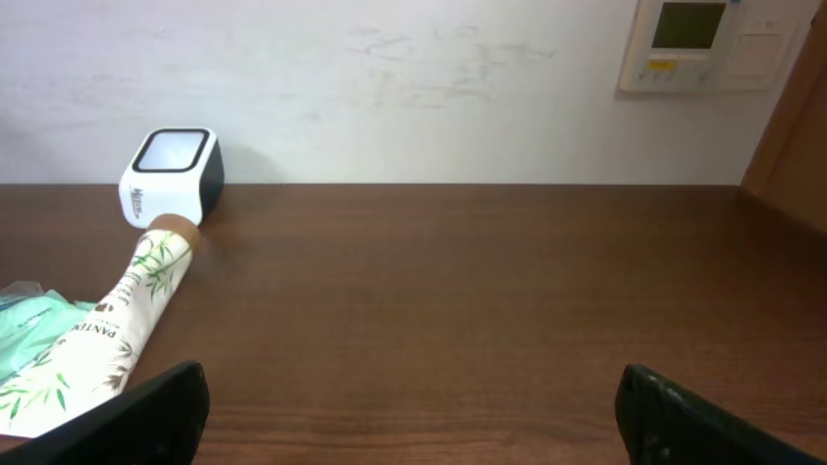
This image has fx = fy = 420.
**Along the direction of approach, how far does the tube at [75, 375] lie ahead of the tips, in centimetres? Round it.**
13 centimetres

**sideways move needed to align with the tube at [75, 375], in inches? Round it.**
left by 9 inches

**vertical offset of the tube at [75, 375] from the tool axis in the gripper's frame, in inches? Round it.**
down by 5 inches

